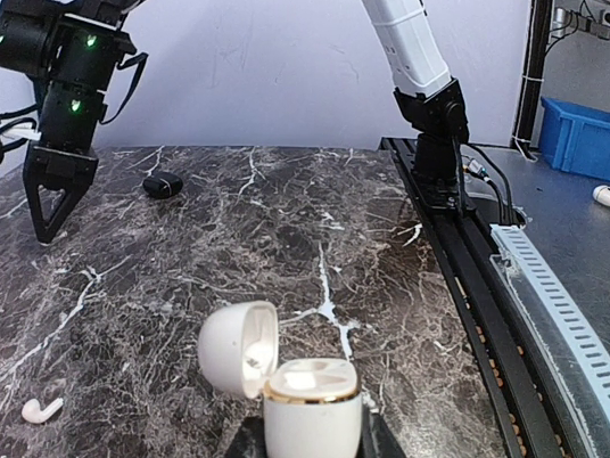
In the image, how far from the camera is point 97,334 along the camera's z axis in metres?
0.274

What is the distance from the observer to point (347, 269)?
363mm

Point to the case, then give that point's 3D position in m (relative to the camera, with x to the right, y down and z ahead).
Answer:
[312, 412], at (0.001, 0.036, 0.072)

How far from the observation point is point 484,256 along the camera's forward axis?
0.379 meters

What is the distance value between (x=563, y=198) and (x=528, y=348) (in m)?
0.359

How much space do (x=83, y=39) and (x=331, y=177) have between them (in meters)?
0.373

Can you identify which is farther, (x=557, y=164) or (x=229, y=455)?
(x=557, y=164)

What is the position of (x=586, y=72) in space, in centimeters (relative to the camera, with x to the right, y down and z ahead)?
(73.6, -40.6, 77.8)

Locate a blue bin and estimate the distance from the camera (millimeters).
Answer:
[594, 147], 569 millimeters

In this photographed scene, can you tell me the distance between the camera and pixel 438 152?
0.492 metres

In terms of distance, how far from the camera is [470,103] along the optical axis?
2.264 feet

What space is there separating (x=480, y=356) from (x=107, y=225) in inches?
16.29

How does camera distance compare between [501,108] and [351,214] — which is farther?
[501,108]

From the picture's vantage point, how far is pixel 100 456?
0.606 ft

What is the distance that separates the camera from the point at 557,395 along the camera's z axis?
223mm

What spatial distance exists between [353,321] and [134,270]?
21.0 cm

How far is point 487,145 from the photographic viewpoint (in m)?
0.732

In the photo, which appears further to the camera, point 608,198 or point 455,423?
point 608,198

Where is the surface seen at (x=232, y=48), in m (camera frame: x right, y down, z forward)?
(-0.133, -0.331, 0.657)
